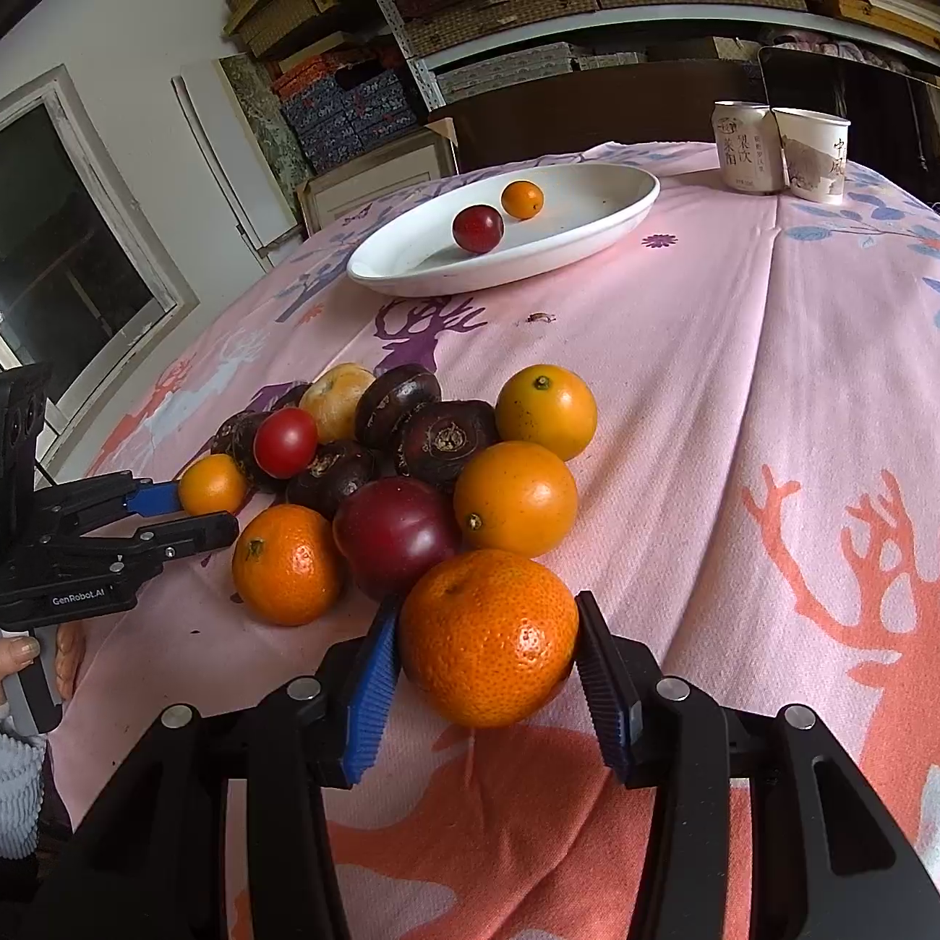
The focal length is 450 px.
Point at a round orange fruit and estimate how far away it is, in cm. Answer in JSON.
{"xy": [489, 621], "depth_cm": 9.3}
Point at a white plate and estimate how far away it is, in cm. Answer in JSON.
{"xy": [594, 204], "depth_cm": 32.4}
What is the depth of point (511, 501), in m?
0.123
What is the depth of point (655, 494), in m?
0.143
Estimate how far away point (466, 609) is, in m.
0.096
